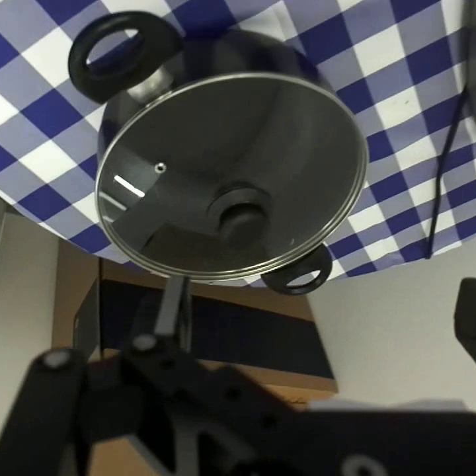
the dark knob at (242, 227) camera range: 40.5 centimetres
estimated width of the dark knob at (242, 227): 4.1 centimetres
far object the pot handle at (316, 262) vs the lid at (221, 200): The pot handle
